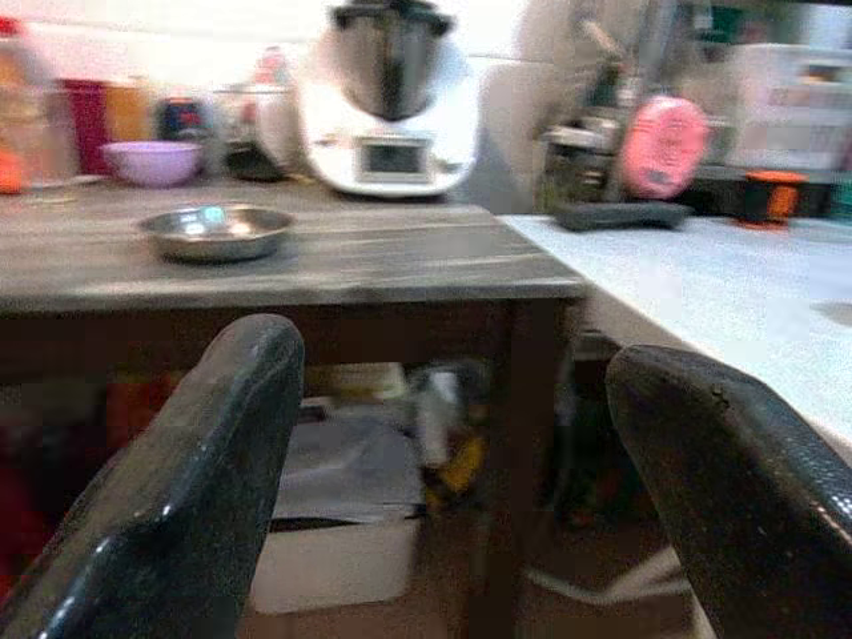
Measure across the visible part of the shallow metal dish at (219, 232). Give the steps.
True span ≈ 12.9 cm
Opposite edges: (150, 236), (287, 230)
Apparent span = √((287 - 150)² + (236 - 230)²) = 137 px
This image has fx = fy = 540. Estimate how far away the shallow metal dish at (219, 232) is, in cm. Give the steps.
Depth = focal length × true span / apparent span = 540 × 12.9 / 137 = 50.8 cm
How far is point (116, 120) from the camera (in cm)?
92.2
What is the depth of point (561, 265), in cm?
59.1
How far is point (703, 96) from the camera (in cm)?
96.9
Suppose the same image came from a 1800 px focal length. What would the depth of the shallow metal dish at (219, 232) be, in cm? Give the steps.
Depth = focal length × true span / apparent span = 1800 × 12.9 / 137 = 169.5 cm
